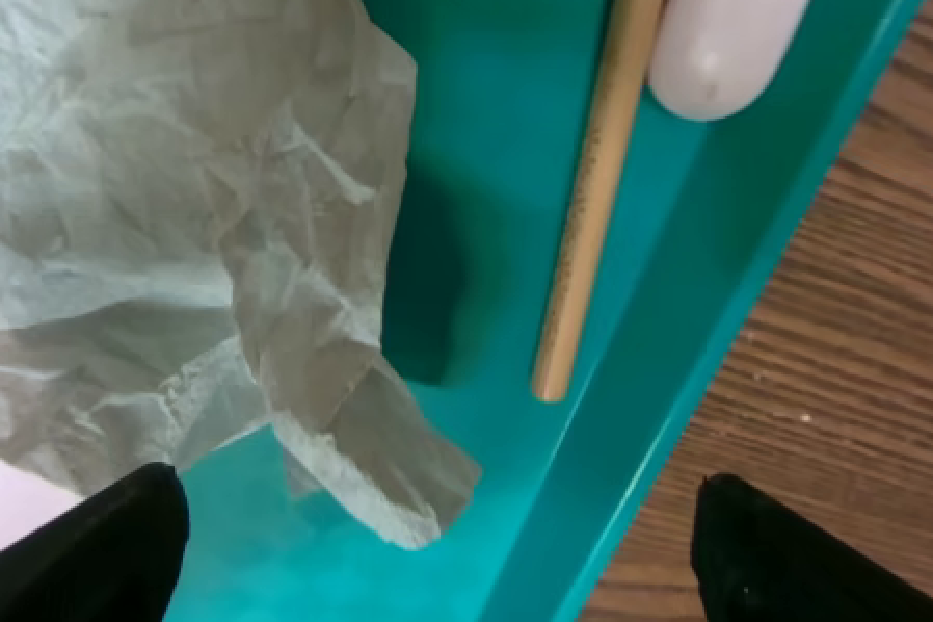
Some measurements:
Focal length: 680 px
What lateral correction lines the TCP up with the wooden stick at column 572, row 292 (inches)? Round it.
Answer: 1 in right
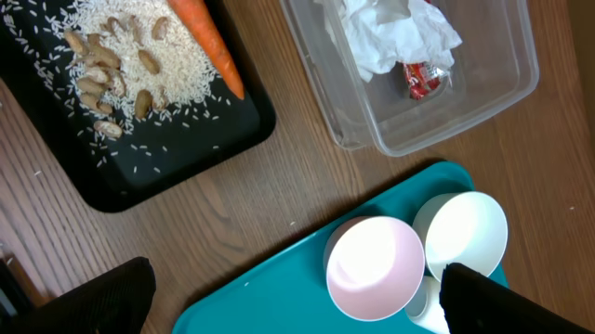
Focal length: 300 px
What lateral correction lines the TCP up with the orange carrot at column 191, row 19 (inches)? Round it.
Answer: 4 in left
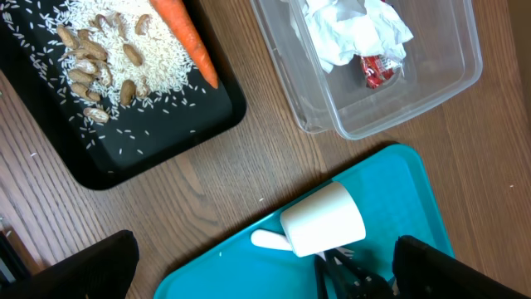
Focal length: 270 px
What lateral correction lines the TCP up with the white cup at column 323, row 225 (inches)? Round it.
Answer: 3 in right
